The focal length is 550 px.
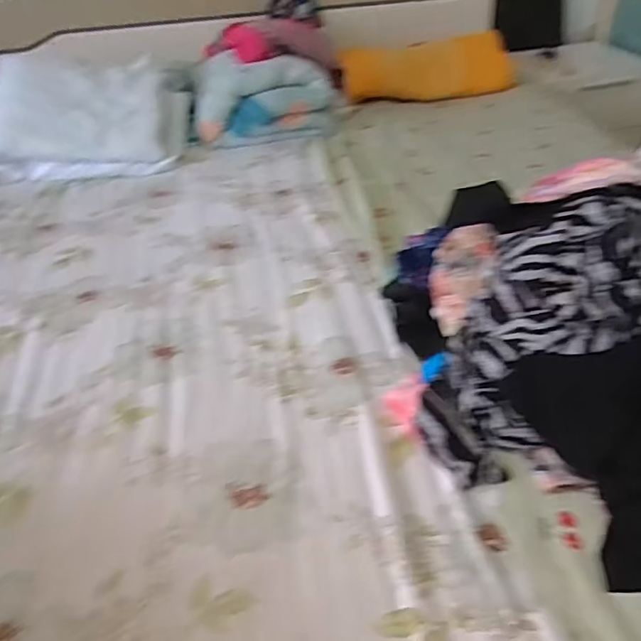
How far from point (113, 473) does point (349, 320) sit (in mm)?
419

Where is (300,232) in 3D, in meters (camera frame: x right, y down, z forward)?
(-0.041, -0.180, 1.113)

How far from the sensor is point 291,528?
62.5 centimetres

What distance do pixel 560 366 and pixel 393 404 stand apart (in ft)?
0.710

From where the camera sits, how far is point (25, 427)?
29.86 inches

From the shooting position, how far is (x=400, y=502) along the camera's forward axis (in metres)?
0.644

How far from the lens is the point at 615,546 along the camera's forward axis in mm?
587

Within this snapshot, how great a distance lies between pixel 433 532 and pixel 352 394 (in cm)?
22.4

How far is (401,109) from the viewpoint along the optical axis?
5.553 ft

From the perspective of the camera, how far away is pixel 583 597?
1.799 ft

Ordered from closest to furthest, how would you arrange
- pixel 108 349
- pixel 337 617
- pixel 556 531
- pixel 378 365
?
1. pixel 337 617
2. pixel 556 531
3. pixel 378 365
4. pixel 108 349

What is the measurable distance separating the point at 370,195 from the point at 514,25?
1361mm

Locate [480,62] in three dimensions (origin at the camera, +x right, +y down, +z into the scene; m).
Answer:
(0.513, -0.827, 1.752)

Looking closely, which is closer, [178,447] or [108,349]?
[178,447]

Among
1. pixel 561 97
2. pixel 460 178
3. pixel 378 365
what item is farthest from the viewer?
pixel 561 97

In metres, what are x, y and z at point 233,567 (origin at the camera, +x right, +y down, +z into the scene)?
(-0.094, 0.267, 0.592)

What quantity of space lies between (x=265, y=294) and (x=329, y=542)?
1.555ft

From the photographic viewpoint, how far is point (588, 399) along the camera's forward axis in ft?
2.173

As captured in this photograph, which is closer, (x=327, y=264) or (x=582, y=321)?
(x=582, y=321)

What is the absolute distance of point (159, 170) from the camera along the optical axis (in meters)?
1.379

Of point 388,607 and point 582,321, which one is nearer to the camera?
point 388,607

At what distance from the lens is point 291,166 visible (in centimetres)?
135.9

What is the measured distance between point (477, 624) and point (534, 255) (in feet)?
1.387
